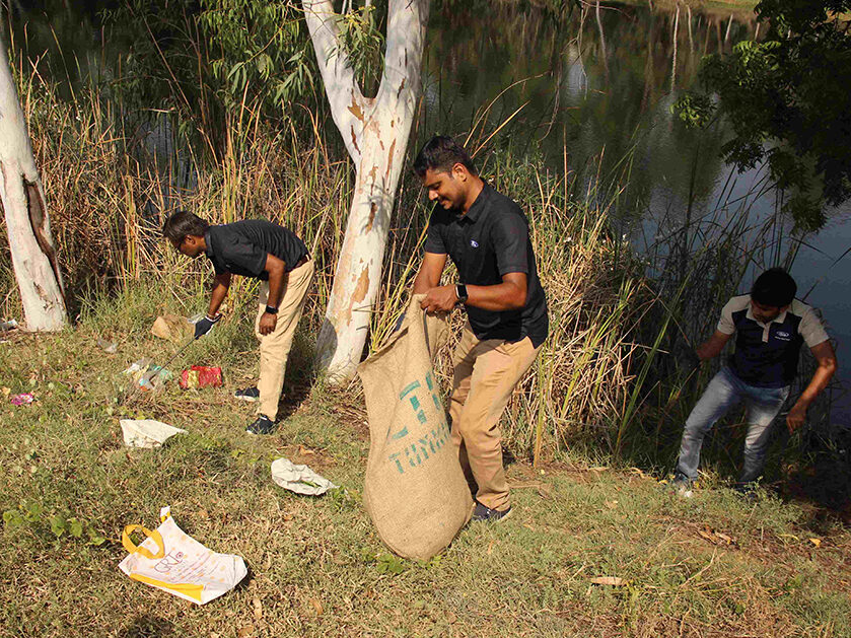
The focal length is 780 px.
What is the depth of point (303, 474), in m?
4.133
